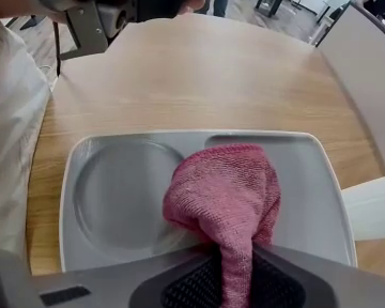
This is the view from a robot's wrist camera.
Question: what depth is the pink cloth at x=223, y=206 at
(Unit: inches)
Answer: About 3.7 in.

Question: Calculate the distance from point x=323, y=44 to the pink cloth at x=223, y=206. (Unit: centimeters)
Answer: 77.7 cm

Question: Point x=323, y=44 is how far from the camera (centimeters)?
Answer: 44.7 cm.

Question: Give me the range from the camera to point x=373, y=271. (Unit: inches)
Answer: Its depth is about 5.6 in.

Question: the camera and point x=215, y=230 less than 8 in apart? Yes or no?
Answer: yes

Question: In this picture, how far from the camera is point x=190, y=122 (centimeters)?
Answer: Somewhere near 24.9 cm.

